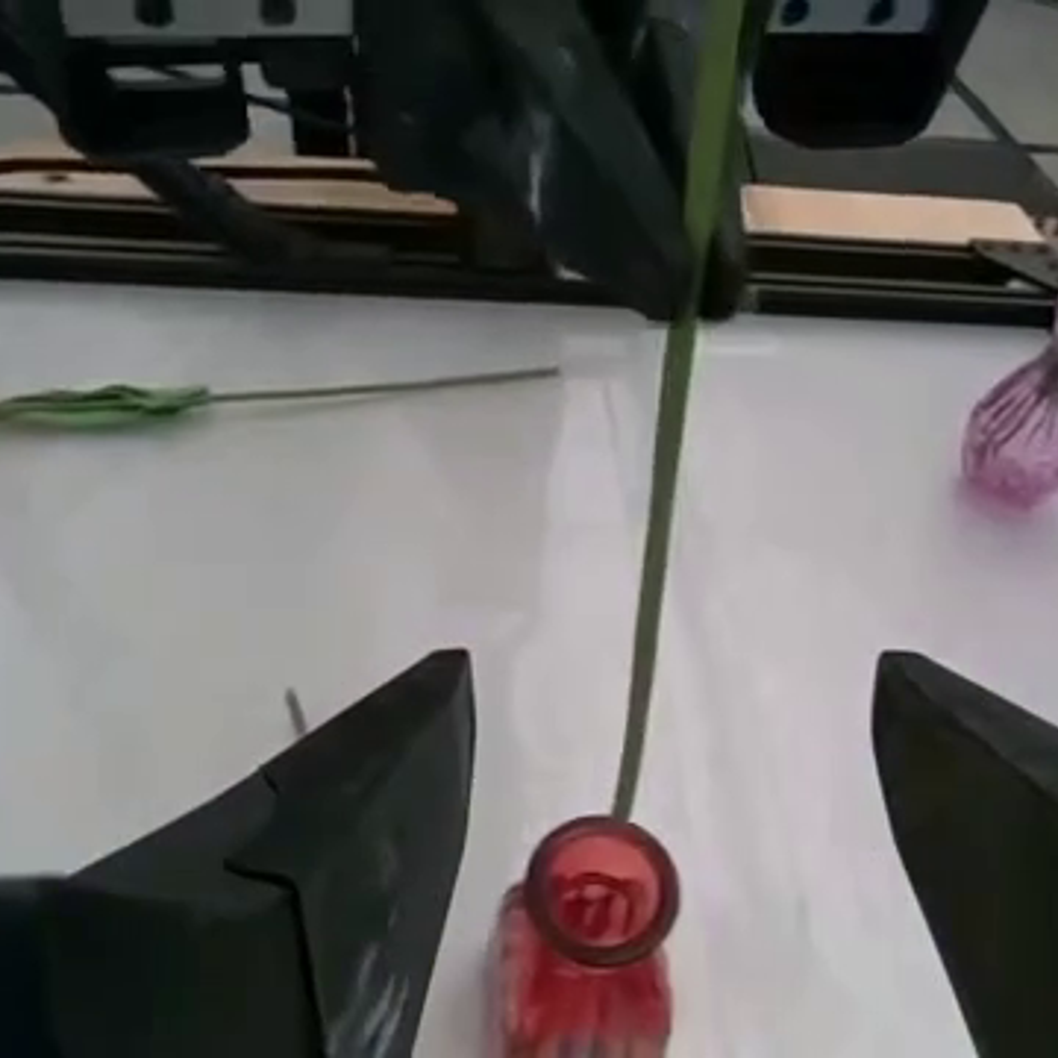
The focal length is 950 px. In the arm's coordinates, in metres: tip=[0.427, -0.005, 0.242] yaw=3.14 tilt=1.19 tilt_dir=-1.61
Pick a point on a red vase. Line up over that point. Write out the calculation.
Red vase: pixel (592, 906)
Going straight down, the gripper lands: below the picture
Error right in the picture ≈ 0.000 m
Error up in the picture ≈ 0.039 m
Picture right, in the arm's axes = (cos(yaw), sin(yaw)) = (cos(3.14), sin(3.14)) = (-1.000, 0.002)
Picture up, in the arm's axes = (-sin(yaw), cos(yaw)) = (-0.002, -1.000)
Move = error right × picture right + error up × picture up = 0.000 × (-1.000, 0.002) + 0.039 × (-0.002, -1.000) = (0.000, -0.039) m
New position = tip + move = (0.427, -0.005) + (0.000, -0.039) = (0.427, -0.044) m
Length of the move = √(0.000² + (-0.039)²) = 0.039 m
Already lined up (within 0.02 m)? 0.039 ≥ 0.02, so no
